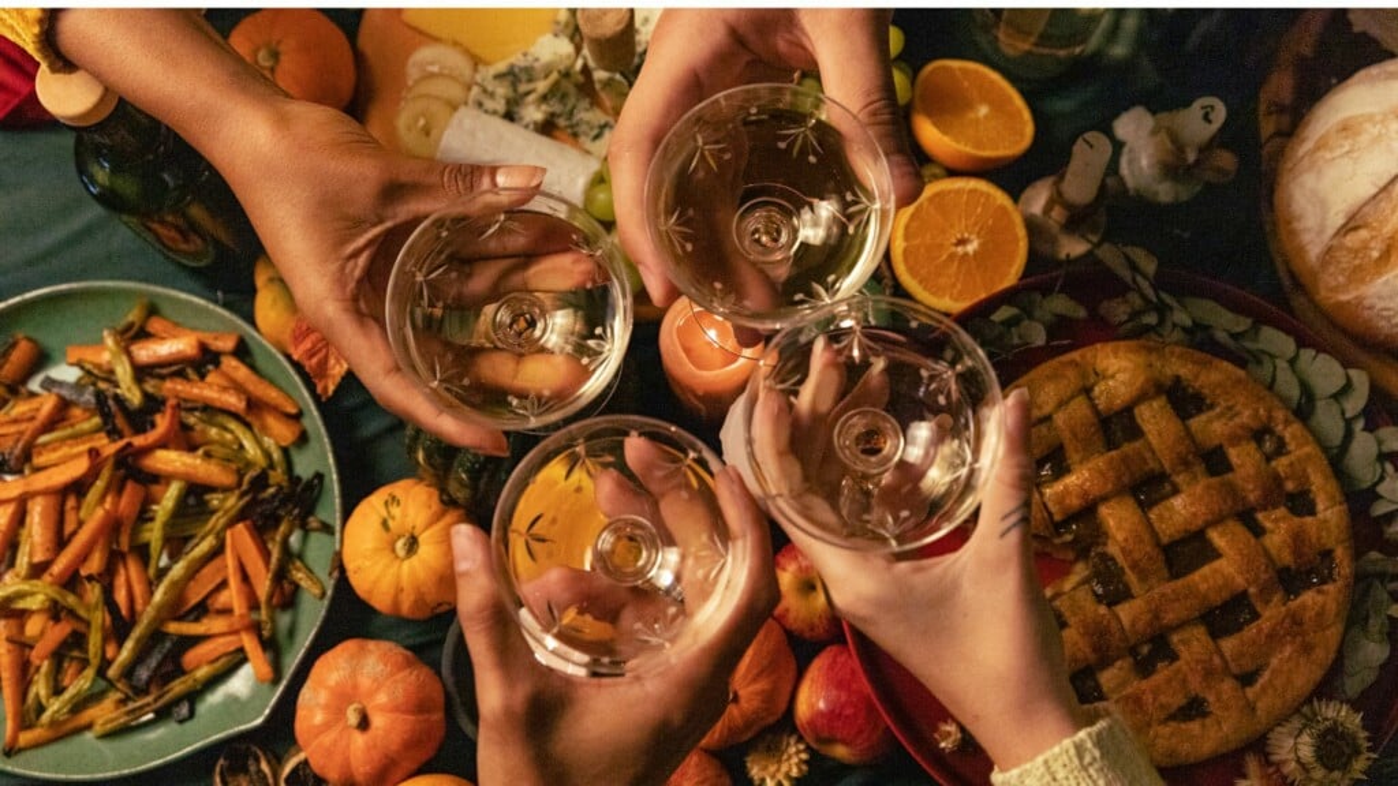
- Am I right that the lattice-top pie is wider than 100 millimeters?
- Yes.
- Looking at the picture, what's the actual width of the mini orange pumpkin @ (402, 550)? Roughly is fine. Tell me briefly.
- Approximately 75 millimeters.
- Width of the coupe wine glass @ (613, 545) please. Roughly is fine. Tell me briefly.
- It measures about 109 millimeters.
